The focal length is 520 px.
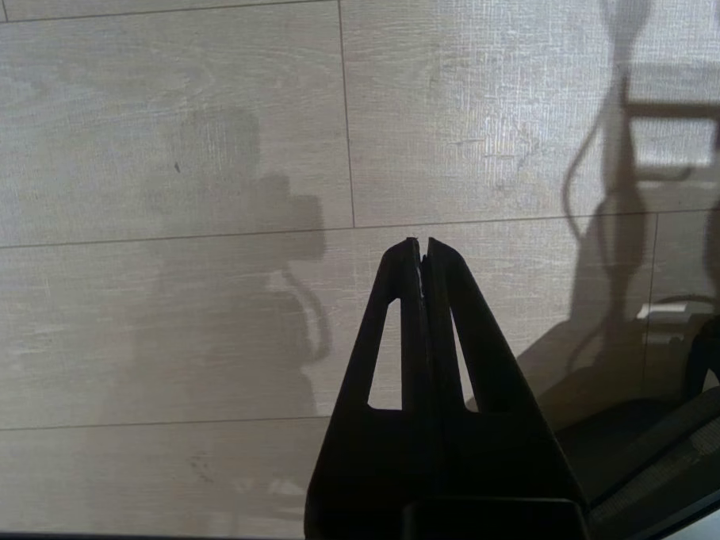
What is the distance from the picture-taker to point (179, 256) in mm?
502

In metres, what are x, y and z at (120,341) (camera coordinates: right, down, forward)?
(-0.241, 0.072, 0.528)

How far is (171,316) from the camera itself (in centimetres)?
51.9

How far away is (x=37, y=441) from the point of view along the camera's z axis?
56.5 centimetres

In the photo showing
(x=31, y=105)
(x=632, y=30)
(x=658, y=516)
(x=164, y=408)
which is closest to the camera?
(x=658, y=516)

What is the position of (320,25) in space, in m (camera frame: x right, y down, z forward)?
(-0.033, -0.208, 0.443)

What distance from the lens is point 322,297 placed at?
1.663ft

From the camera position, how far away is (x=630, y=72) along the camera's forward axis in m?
0.441

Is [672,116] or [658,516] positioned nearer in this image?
[658,516]

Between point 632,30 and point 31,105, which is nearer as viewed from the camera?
point 632,30

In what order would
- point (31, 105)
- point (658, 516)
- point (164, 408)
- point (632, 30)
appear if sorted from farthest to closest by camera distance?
point (164, 408) → point (31, 105) → point (632, 30) → point (658, 516)

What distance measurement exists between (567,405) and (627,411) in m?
0.057

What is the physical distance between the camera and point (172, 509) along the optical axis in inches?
22.88

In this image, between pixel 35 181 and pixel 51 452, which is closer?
pixel 35 181

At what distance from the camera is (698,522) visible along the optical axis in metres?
0.273

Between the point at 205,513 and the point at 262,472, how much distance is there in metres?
0.087

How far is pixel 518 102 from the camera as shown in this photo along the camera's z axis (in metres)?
0.452

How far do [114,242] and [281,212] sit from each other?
0.165 m

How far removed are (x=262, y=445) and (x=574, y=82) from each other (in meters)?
0.469

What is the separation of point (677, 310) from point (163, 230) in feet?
1.656

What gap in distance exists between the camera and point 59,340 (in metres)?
0.532

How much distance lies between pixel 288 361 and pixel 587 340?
30.1cm

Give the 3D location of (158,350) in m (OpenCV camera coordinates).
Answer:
(-0.203, 0.081, 0.529)
